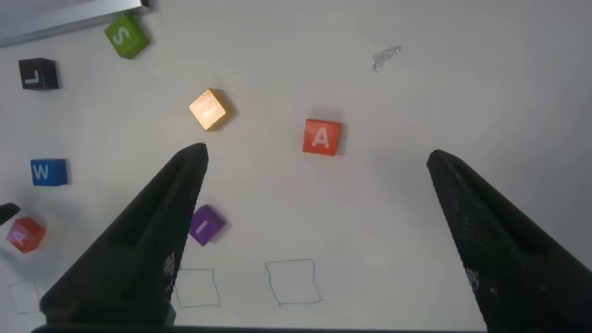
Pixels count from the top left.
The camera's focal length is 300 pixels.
Which horizontal direction in the frame leads the orange block @ x=321, y=130 to the yellow block @ x=208, y=111?
a) right
b) left
-> b
Does the orange block @ x=321, y=130 measure wider than 0.013 metres?
a) Yes
b) No
-> a
